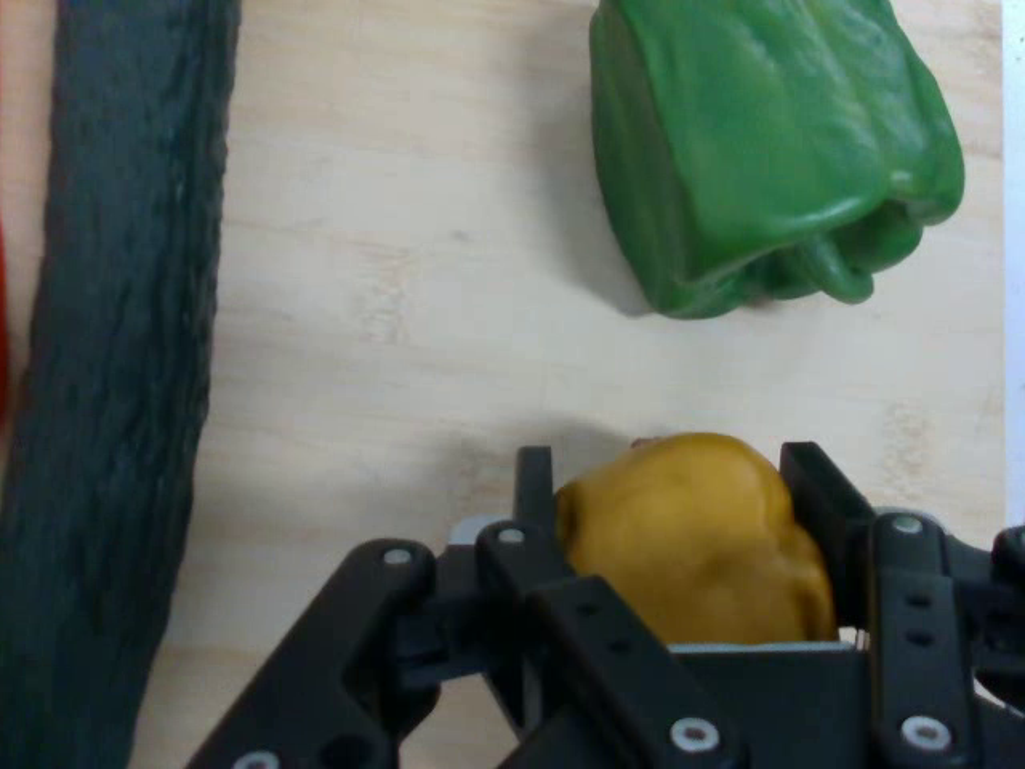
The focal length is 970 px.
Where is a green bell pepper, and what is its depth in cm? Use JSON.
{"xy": [771, 154], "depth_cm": 19.5}
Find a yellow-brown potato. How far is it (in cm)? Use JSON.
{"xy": [687, 535], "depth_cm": 16.7}
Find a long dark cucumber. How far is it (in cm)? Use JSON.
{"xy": [106, 385], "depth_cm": 18.6}
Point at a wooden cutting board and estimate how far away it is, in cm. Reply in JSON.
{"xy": [401, 321], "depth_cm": 23.5}
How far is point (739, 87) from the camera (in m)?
0.198
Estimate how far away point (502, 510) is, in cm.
23.1
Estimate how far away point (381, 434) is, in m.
0.229
